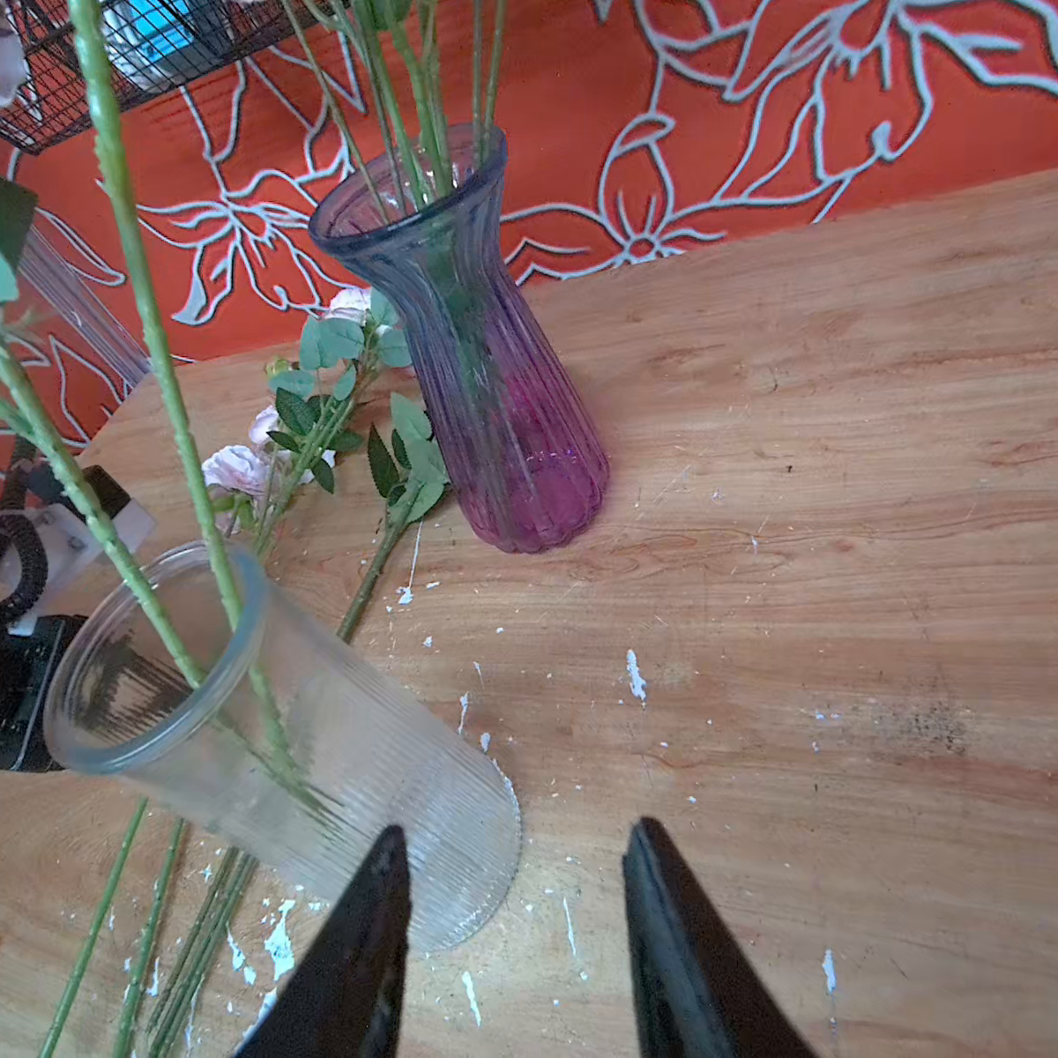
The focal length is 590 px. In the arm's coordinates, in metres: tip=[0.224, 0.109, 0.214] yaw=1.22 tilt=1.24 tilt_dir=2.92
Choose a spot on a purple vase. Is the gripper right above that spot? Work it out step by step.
Purple vase: pixel (515, 431)
Where the gripper would land: (698, 998)
Gap right in the image ≈ -0.040 m
Gap up in the image ≈ 0.237 m
Image right, in the arm's axes = (cos(yaw), sin(yaw)) = (cos(1.22), sin(1.22)) = (0.344, 0.939)
Image up, in the arm's axes = (-sin(yaw), cos(yaw)) = (-0.939, 0.344)
Move = gap right · image right + gap up · image up = -0.040 · (0.344, 0.939) + 0.237 · (-0.939, 0.344) = (-0.236, 0.044) m
Goal = tip + move = (0.224, 0.109) + (-0.236, 0.044) = (-0.012, 0.153) m
Distance to move = √((-0.236)² + 0.044²) = 0.240 m
Lined up (within 0.02 m)? 0.240 ≥ 0.02, so no
